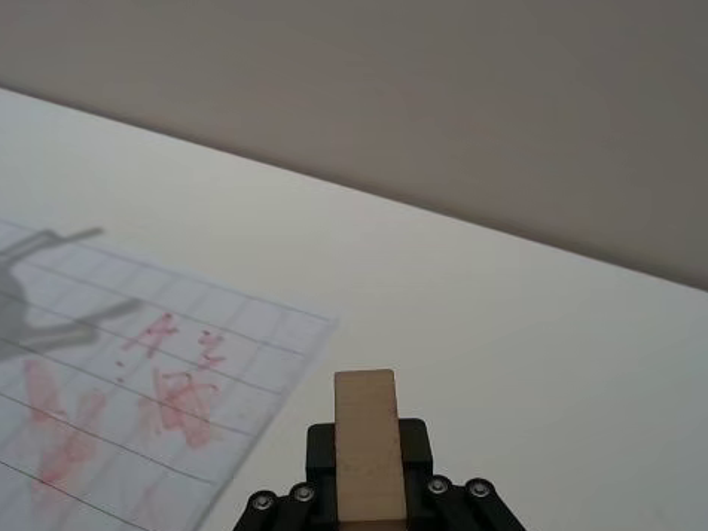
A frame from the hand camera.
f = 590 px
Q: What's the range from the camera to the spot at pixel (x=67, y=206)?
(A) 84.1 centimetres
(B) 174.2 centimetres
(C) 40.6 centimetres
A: C
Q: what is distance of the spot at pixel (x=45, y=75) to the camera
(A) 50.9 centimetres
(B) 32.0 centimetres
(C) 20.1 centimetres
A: A
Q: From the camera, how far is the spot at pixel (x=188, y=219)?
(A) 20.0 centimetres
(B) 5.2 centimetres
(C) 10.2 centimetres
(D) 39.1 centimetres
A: D
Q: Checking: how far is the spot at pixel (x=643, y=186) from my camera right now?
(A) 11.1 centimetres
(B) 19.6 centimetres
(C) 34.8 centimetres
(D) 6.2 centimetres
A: C
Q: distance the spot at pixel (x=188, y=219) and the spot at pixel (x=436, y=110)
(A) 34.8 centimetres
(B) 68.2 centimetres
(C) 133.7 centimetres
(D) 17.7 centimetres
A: D
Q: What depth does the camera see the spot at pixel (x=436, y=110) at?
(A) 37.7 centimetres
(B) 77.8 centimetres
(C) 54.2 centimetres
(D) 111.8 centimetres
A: A
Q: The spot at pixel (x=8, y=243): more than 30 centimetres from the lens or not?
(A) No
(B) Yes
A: B
